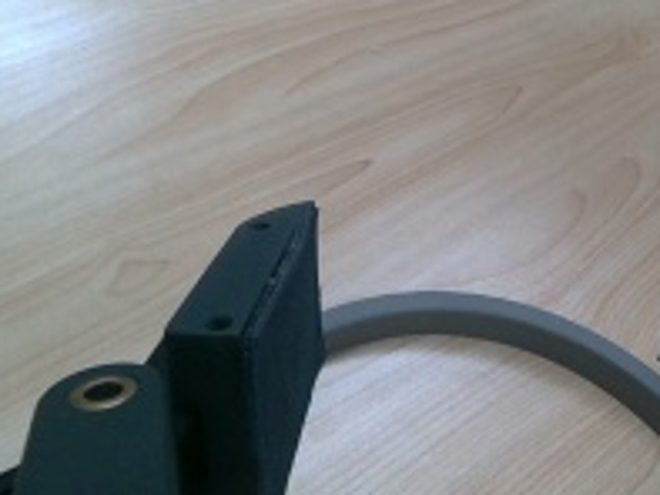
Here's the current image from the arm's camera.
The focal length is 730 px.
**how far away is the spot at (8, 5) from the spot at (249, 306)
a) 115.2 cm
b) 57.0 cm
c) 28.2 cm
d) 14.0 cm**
c

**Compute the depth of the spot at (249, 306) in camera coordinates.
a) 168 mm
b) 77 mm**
b

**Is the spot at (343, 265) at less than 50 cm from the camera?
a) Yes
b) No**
a

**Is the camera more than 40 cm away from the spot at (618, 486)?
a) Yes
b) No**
b

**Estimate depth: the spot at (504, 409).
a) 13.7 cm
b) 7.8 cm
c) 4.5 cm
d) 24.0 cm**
d

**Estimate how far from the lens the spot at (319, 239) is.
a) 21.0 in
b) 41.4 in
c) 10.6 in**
c

